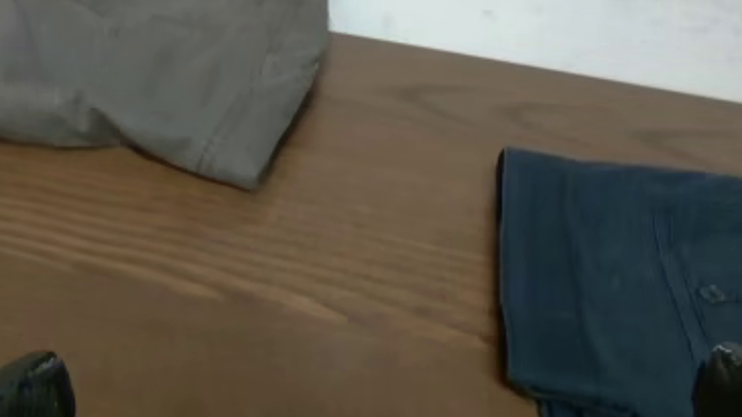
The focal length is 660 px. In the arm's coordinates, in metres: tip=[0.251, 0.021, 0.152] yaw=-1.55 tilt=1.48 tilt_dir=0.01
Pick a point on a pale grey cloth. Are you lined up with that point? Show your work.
Pale grey cloth: pixel (88, 49)
Where the gripper would land if lowered straight down: below the image
Error right in the image ≈ -0.190 m
Error up in the image ≈ 0.368 m
Image right, in the arm's axes = (cos(yaw), sin(yaw)) = (cos(-1.55), sin(-1.55)) = (0.021, -1.000)
Image up, in the arm's axes = (-sin(yaw), cos(yaw)) = (1.000, 0.021)
Move = error right * image right + error up * image up = -0.190 * (0.021, -1.000) + 0.368 * (1.000, 0.021) = (0.364, 0.198) m
Goal = tip + move = (0.251, 0.021) + (0.364, 0.198) = (0.615, 0.219) m
Distance to move = sqrt(0.364^2 + 0.198^2) = 0.414 m
Lined up (within 0.02 m)? 0.414 >= 0.02, so no
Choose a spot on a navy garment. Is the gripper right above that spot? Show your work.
Navy garment: pixel (661, 261)
Where the gripper would land if lowered straight down: below the image
Error right in the image ≈ 0.180 m
Error up in the image ≈ 0.218 m
Image right, in the arm's axes = (cos(yaw), sin(yaw)) = (cos(-1.55), sin(-1.55)) = (0.021, -1.000)
Image up, in the arm's axes = (-sin(yaw), cos(yaw)) = (1.000, 0.021)
Move = error right * image right + error up * image up = 0.180 * (0.021, -1.000) + 0.218 * (1.000, 0.021) = (0.222, -0.175) m
Goal = tip + move = (0.251, 0.021) + (0.222, -0.175) = (0.473, -0.154) m
Distance to move = sqrt(0.222^2 + (-0.175)^2) = 0.283 m
Lined up (within 0.02 m)? 0.283 >= 0.02, so no
